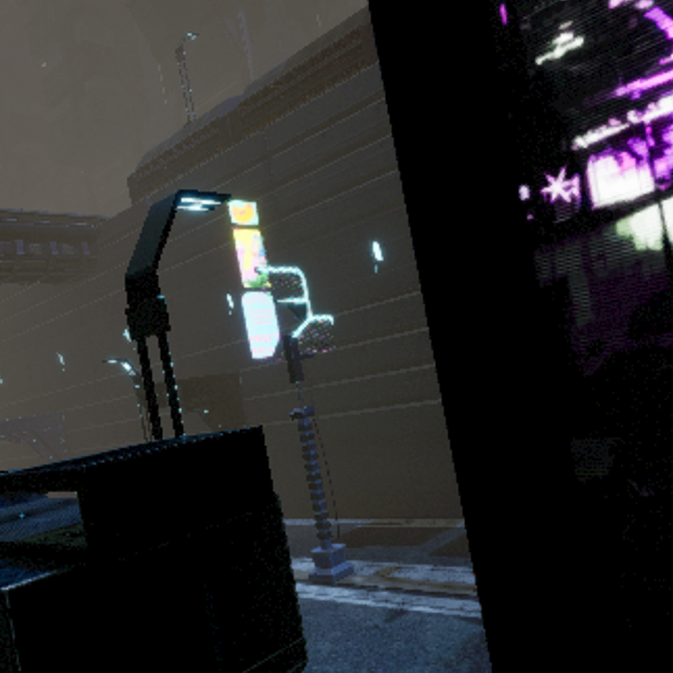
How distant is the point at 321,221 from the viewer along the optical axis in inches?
755

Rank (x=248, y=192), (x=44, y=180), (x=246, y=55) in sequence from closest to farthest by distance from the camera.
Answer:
(x=248, y=192) < (x=246, y=55) < (x=44, y=180)

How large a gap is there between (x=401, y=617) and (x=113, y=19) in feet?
165

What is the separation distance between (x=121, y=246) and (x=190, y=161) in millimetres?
4573

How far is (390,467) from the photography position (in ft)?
60.6

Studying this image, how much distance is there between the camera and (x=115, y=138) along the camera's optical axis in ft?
158

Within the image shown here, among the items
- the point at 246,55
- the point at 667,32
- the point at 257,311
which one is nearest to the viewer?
the point at 667,32

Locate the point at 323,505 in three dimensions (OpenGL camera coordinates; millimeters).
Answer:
(-329, -3579, -13778)

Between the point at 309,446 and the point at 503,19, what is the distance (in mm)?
12398

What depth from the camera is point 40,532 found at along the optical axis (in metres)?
3.48

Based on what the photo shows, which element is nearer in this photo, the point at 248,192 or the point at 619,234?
the point at 619,234

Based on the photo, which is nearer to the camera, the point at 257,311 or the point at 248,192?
the point at 257,311

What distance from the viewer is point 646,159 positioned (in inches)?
64.3

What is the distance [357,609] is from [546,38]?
11.3 m

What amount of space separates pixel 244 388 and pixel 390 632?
40.5 feet

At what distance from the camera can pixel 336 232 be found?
754 inches

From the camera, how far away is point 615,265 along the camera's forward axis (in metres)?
1.68

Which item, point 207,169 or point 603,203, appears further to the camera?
point 207,169

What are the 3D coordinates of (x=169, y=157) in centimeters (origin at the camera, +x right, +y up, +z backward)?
(-615, 638, -2415)

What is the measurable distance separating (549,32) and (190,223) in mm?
21954

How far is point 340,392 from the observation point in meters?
19.1

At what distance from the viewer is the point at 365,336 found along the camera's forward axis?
18.5 m

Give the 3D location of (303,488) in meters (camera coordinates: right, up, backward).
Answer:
(-1.14, -4.82, -20.56)
